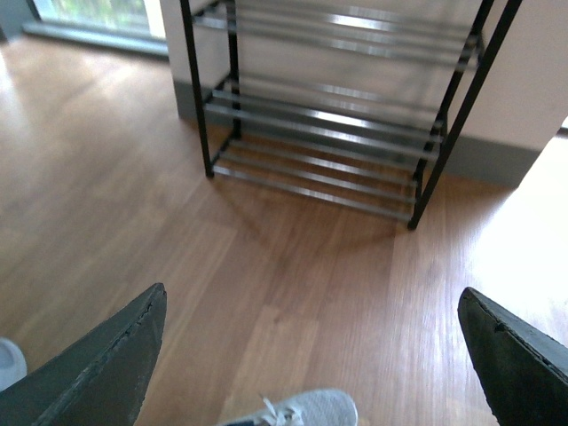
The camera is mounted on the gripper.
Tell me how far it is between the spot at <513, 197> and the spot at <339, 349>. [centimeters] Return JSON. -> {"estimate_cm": 60.9}
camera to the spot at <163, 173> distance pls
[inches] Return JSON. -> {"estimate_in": 34.3}
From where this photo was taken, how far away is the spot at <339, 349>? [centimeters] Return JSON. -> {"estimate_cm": 57.9}
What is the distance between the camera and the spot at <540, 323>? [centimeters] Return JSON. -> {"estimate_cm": 62.1}
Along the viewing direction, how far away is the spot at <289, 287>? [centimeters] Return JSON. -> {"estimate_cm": 65.7}
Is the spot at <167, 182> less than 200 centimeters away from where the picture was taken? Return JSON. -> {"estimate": true}
